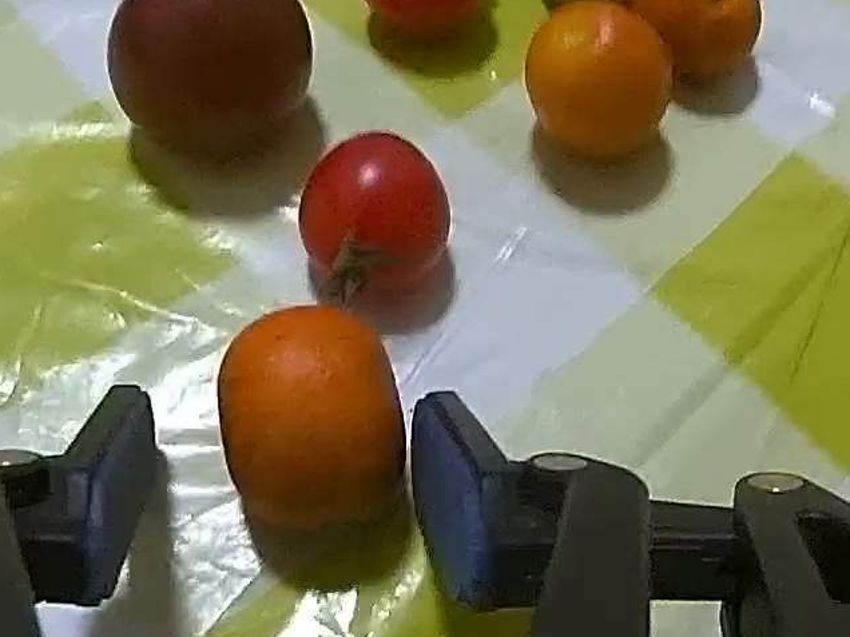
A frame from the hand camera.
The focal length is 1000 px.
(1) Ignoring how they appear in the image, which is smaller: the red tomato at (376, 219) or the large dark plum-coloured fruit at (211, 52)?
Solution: The red tomato.
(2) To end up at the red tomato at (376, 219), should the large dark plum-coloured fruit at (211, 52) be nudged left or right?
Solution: Right.
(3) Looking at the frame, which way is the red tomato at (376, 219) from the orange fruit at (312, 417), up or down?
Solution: Up.
